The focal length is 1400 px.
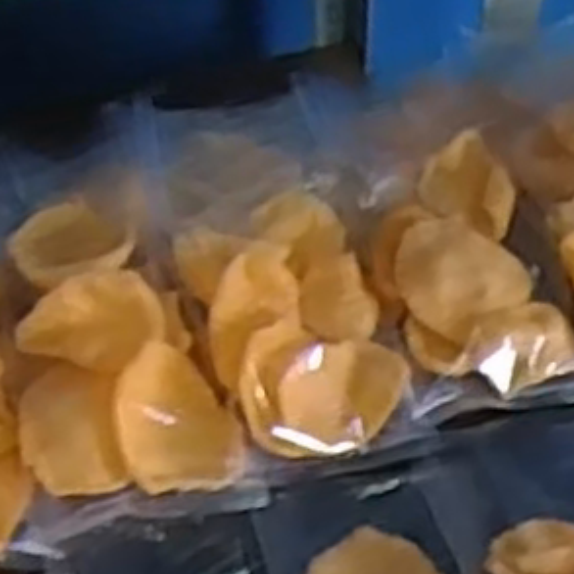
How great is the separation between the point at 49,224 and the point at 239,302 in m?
0.093

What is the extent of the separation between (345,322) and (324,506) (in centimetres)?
8.0

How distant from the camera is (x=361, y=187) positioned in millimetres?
641

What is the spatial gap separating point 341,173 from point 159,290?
0.102m

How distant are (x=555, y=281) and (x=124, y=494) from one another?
216 millimetres

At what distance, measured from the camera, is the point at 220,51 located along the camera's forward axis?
112.3 cm

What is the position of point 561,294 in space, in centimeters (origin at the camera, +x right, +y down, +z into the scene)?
(12.2, 0.3, 61.8)

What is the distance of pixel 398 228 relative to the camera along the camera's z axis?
62.6 centimetres

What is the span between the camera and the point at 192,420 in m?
0.573

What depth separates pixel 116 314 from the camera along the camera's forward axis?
58.1 cm

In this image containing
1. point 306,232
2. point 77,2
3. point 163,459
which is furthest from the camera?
point 77,2

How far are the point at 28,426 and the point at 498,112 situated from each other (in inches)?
10.33

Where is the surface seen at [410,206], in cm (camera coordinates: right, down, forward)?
(5.6, -3.6, 63.2)

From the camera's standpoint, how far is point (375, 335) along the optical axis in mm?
604

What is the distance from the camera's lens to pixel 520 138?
0.654 meters

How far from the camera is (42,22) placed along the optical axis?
44.24 inches

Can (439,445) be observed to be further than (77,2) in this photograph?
No

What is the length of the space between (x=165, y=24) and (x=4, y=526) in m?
0.633

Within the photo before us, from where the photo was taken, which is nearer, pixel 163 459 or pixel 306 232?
pixel 163 459

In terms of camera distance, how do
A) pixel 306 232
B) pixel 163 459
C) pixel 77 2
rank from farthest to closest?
1. pixel 77 2
2. pixel 306 232
3. pixel 163 459

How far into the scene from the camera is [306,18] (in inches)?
42.12

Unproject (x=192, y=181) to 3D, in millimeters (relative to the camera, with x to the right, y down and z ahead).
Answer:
(-42, -48, 636)

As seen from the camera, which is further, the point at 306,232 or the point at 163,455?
the point at 306,232
